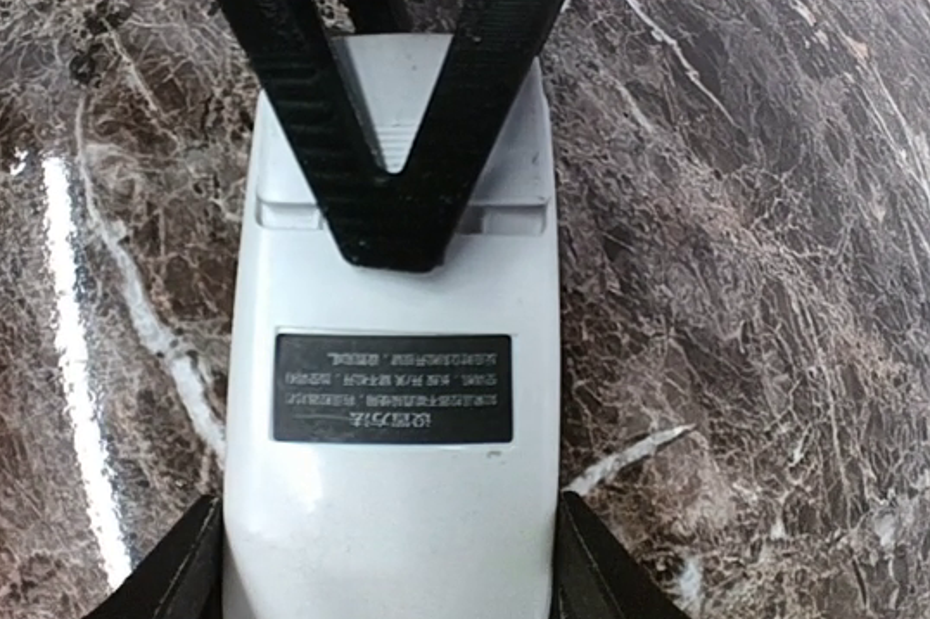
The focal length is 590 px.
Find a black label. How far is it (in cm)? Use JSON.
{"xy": [344, 388], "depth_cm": 8.8}
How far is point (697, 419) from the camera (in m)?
0.12
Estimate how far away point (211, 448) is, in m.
0.11
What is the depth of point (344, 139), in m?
0.08
